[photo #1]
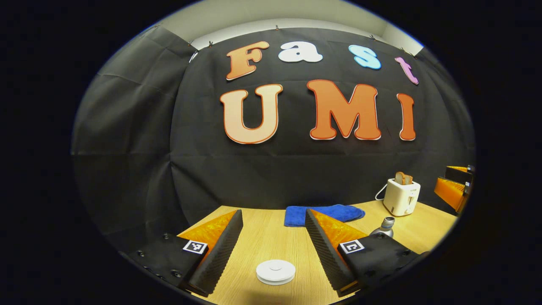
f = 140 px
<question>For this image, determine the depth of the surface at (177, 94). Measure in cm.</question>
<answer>61.4</answer>
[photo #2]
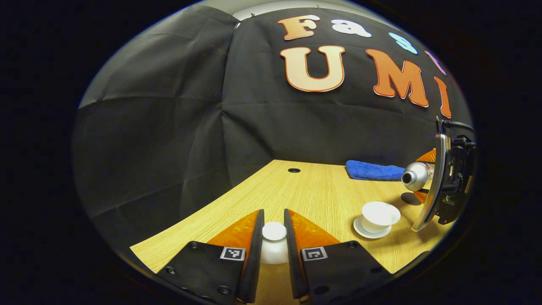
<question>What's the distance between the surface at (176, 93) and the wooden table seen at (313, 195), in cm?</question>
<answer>62.6</answer>
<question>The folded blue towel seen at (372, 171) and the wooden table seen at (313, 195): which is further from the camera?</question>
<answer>folded blue towel</answer>
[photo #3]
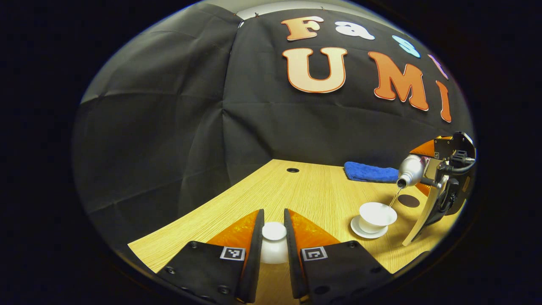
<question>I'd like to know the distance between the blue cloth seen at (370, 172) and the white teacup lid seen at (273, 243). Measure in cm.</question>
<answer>58.8</answer>
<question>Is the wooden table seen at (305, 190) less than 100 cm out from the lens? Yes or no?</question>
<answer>Yes.</answer>
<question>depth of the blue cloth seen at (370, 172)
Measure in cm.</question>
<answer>48.3</answer>
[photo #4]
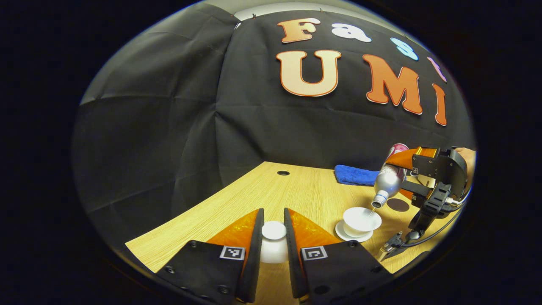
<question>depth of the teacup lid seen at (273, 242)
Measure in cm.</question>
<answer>8.9</answer>
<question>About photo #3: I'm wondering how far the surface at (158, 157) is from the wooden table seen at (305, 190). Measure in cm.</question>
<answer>51.3</answer>
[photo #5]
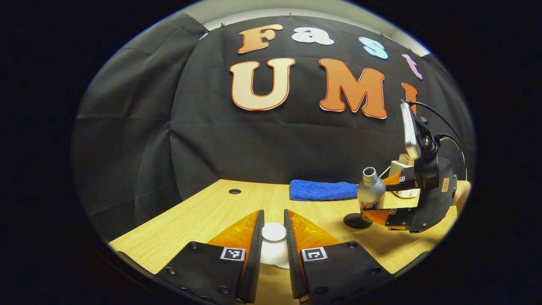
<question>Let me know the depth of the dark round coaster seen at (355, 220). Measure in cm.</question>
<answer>30.5</answer>
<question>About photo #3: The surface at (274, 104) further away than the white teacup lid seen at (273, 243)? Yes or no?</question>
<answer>Yes.</answer>
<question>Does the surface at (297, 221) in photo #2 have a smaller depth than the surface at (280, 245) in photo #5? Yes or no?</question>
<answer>No.</answer>
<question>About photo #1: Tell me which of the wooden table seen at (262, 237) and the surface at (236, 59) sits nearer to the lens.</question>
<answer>wooden table seen at (262, 237)</answer>
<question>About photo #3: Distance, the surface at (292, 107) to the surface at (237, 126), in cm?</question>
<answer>29.8</answer>
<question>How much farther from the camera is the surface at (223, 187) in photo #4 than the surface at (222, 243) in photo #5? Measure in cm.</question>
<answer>70.4</answer>
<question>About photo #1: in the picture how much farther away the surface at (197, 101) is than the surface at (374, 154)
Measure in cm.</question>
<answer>12.9</answer>
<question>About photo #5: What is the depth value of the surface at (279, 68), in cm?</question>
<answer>52.3</answer>
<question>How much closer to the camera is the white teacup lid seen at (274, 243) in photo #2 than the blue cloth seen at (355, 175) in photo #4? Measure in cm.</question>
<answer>43.5</answer>
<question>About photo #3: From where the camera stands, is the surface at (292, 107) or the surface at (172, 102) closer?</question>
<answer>surface at (172, 102)</answer>
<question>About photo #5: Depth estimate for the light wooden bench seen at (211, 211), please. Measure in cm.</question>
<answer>37.7</answer>
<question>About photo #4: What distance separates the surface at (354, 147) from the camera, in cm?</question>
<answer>57.3</answer>
